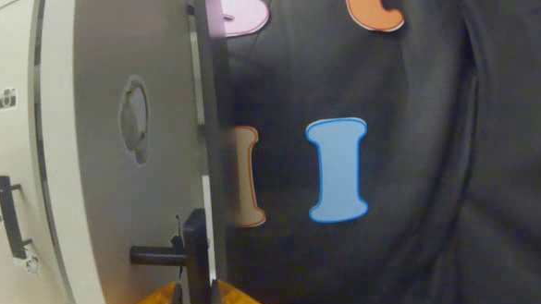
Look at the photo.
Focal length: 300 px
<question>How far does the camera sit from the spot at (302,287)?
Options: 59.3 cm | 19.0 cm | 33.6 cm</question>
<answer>59.3 cm</answer>
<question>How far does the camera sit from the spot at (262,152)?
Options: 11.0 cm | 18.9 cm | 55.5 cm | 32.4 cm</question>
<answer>55.5 cm</answer>
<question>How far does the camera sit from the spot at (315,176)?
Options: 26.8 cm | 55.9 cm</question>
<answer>55.9 cm</answer>
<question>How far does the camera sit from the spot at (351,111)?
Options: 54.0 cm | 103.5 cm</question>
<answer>54.0 cm</answer>
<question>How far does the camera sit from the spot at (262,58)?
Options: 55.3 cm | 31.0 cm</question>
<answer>55.3 cm</answer>
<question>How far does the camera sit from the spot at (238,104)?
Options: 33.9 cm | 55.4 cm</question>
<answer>55.4 cm</answer>
